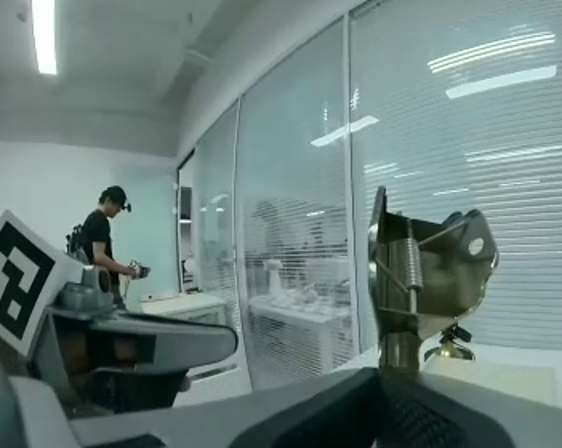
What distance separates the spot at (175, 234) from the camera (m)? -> Approximately 3.336 m.
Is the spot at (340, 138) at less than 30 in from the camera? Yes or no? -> No.
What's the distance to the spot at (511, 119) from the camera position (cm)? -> Approximately 46.8 cm.
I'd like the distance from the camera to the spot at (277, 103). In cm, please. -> Approximately 148.6 cm.
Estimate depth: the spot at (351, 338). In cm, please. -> Approximately 94.7 cm.
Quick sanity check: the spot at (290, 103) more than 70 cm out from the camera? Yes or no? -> Yes.
